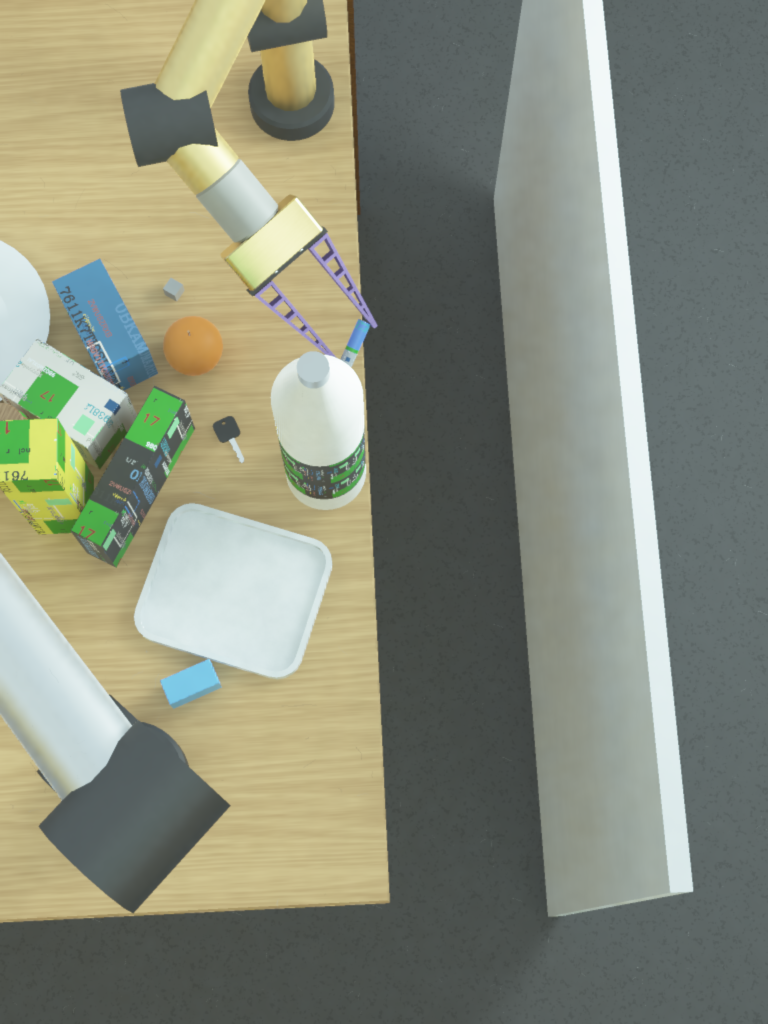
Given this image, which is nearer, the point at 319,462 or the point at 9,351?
the point at 319,462

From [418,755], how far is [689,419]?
0.724 metres

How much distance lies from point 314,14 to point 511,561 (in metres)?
1.107

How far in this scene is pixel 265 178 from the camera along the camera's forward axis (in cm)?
175.9

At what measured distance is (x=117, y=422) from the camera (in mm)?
1627

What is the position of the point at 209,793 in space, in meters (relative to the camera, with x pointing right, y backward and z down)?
(-0.118, -1.016, 0.190)

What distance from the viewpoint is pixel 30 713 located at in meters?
1.046

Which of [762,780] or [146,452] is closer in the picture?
[146,452]

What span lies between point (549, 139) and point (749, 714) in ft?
3.313

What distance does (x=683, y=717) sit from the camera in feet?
7.842

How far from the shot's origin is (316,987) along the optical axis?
7.469ft

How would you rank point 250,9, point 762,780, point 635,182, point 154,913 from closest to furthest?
point 250,9 < point 154,913 < point 762,780 < point 635,182

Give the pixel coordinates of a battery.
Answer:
[355, 342]

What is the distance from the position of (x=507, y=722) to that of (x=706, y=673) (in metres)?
0.329

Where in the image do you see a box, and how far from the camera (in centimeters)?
(134, 477), 156.1 centimeters

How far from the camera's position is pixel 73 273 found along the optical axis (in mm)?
1646

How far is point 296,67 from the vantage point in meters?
1.663

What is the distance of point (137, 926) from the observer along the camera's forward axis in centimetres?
230.1

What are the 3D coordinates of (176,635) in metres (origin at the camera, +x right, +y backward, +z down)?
(-0.221, -1.605, 0.132)
